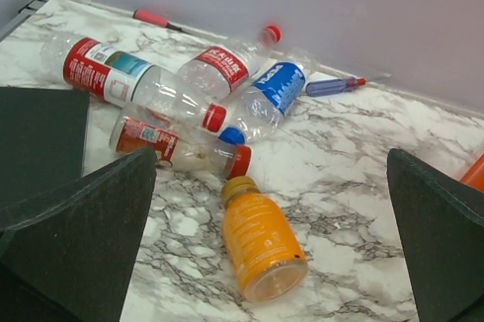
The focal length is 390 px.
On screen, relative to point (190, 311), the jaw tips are higher.
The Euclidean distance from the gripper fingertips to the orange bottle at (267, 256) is 0.210 m.
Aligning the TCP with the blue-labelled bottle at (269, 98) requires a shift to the left.
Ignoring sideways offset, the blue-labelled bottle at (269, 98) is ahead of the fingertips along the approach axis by 0.266 m.
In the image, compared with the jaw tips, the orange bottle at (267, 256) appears lower.
